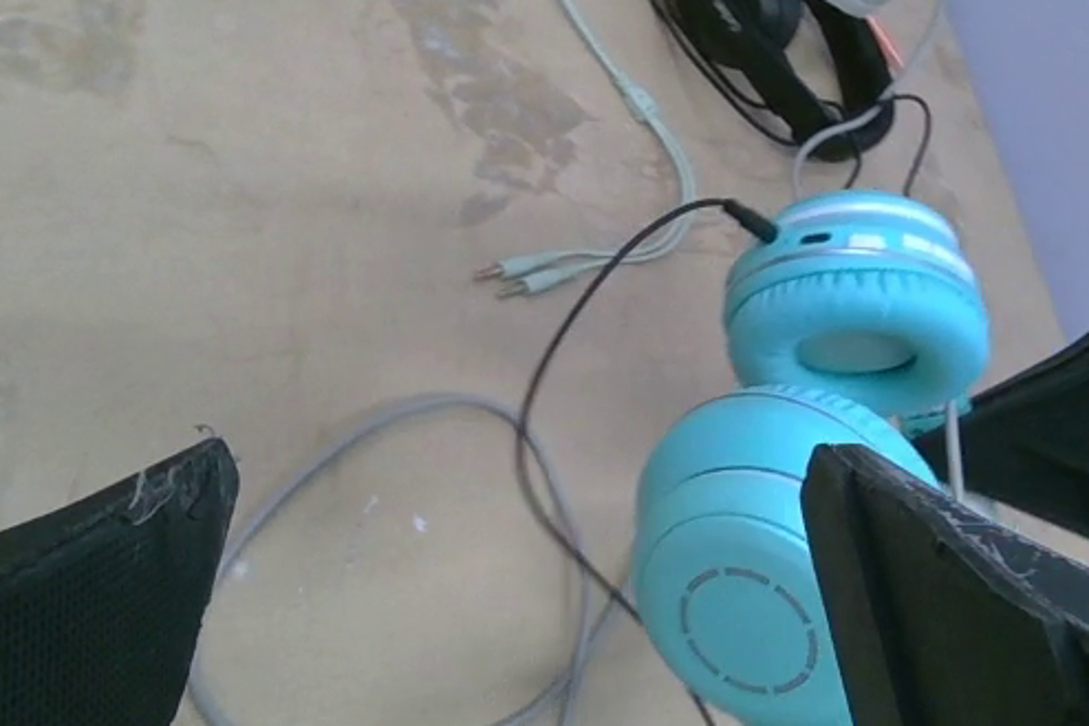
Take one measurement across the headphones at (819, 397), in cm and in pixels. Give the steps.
Physical size ~ 15.4 cm
Opposite edges: (738, 717), (872, 193)
Size in the image = sqrt((872 - 738)**2 + (717 - 193)**2) = 541 px
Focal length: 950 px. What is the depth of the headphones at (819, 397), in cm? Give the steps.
Depth = focal length * physical size / size in the image = 950 * 15.4 / 541 = 27.0 cm
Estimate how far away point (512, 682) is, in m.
0.373
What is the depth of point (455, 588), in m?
0.372
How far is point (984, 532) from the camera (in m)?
0.109
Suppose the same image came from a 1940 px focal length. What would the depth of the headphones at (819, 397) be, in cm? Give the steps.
Depth = focal length * physical size / size in the image = 1940 * 15.4 / 541 = 55.2 cm
